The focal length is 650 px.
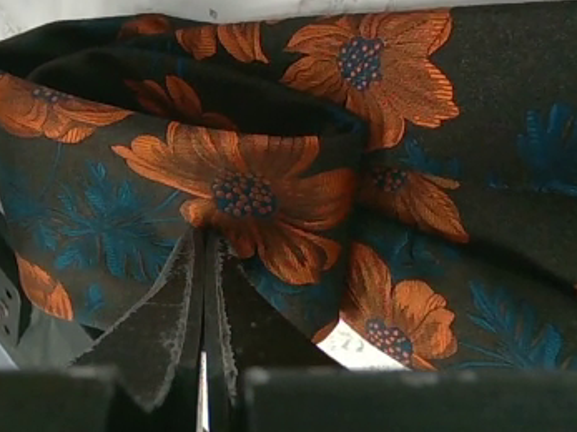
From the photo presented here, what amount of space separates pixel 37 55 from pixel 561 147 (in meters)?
0.12

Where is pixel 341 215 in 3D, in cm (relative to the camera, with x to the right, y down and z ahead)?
(1.1, 0.0, 14.0)

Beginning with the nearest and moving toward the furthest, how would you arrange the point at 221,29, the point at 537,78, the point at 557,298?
the point at 537,78 < the point at 557,298 < the point at 221,29

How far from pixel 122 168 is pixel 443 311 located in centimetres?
7.6

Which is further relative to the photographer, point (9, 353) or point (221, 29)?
point (9, 353)

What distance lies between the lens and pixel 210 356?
87 millimetres

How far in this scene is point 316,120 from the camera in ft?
0.44

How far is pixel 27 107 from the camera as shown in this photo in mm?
134

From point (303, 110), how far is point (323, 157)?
0.01 m

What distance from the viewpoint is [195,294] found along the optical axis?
4.23 inches

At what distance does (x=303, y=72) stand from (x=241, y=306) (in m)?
0.06

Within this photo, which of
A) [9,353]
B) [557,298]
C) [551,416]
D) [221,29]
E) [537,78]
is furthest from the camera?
[9,353]

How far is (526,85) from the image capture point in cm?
10.9

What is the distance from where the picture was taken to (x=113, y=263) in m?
0.15

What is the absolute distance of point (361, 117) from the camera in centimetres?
13.4

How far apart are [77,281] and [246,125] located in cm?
5.7

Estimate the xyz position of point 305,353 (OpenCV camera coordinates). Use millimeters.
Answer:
(2, 17, 86)

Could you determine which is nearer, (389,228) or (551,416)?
(551,416)

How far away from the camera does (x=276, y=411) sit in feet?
0.12

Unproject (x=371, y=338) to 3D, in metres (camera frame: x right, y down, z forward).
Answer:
(0.020, 0.030, 0.166)

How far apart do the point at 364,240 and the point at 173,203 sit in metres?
0.05

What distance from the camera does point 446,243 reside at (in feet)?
0.47
